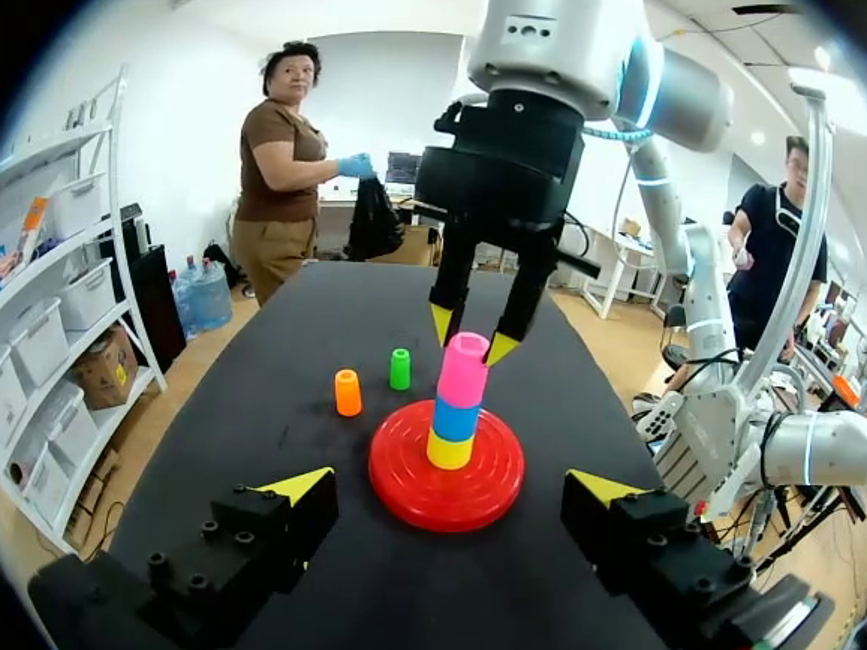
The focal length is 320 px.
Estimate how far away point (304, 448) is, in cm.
32.9
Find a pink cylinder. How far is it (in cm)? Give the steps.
Position in the image: (461, 382)
Opposite edges: (457, 407), (472, 333)
Apparent size = √((472 - 457)² + (407 - 333)²) = 76 px
Actual size ≈ 6.2 cm
Depth = focal length · actual size / apparent size = 320 · 6.2 / 76 = 26.1 cm
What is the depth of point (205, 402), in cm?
35.1
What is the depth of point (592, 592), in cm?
21.9
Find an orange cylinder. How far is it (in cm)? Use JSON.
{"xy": [346, 381], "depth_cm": 35.9}
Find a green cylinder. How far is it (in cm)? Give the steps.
Position in the image: (399, 358)
Opposite edges: (399, 348), (399, 390)
Apparent size = 390 - 348 = 42 px
Actual size ≈ 5.8 cm
Depth = focal length · actual size / apparent size = 320 · 5.8 / 42 = 44.2 cm
